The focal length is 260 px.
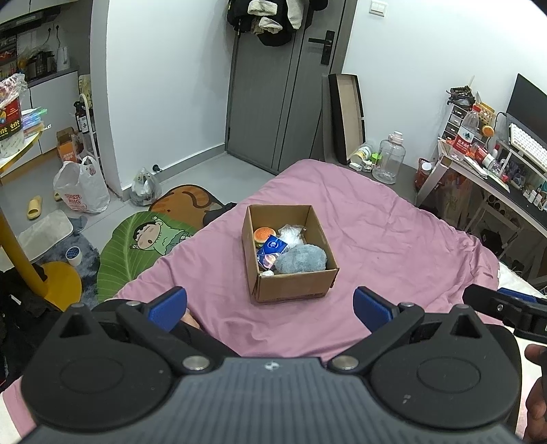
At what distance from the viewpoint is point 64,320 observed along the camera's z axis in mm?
64

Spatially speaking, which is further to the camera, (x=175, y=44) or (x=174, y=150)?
(x=174, y=150)

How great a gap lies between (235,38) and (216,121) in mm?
618

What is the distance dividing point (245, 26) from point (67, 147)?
1392mm

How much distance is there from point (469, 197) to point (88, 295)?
68.57 inches

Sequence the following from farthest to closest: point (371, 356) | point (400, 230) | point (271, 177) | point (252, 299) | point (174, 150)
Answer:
point (271, 177) → point (174, 150) → point (400, 230) → point (252, 299) → point (371, 356)

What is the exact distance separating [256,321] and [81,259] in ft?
3.23

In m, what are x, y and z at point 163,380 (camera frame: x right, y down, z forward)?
(-0.026, 0.037, 0.049)

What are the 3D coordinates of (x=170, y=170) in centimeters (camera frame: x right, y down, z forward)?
(-64.2, -36.4, 150.6)

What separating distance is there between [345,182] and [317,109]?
723mm

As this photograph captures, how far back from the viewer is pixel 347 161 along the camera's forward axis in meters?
1.06

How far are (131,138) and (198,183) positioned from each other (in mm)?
518

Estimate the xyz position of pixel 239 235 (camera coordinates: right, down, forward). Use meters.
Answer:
(-0.074, 0.018, 0.600)

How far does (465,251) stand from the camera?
0.64m

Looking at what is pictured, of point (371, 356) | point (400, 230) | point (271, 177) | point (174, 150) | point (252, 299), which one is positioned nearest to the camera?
point (371, 356)

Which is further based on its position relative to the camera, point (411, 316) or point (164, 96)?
point (164, 96)

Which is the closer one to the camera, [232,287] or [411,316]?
[411,316]

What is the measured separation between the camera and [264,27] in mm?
994

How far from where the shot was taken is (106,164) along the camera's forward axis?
1224 millimetres

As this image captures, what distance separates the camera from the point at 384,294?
510mm

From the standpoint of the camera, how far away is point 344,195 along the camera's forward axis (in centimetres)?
78.6

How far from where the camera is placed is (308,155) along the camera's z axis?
5.029 feet

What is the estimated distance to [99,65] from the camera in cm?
82.1
